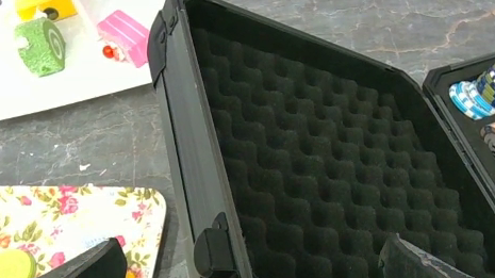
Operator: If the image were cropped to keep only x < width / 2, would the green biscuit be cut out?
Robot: no
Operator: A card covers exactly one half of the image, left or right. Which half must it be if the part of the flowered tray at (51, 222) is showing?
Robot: right
